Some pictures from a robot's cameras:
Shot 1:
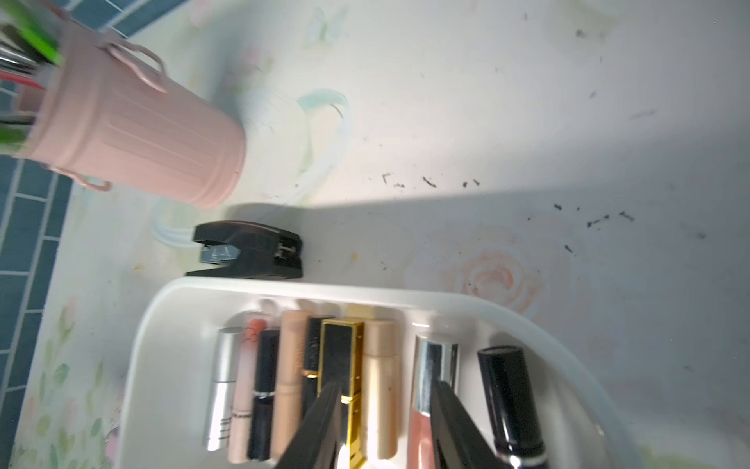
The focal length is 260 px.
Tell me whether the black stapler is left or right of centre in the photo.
left
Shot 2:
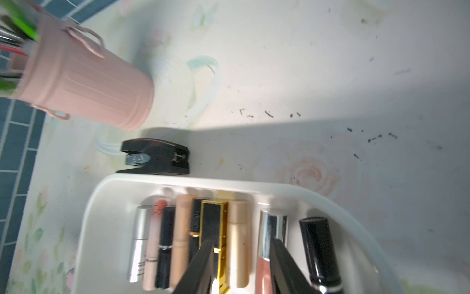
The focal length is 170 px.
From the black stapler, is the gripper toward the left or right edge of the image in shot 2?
right
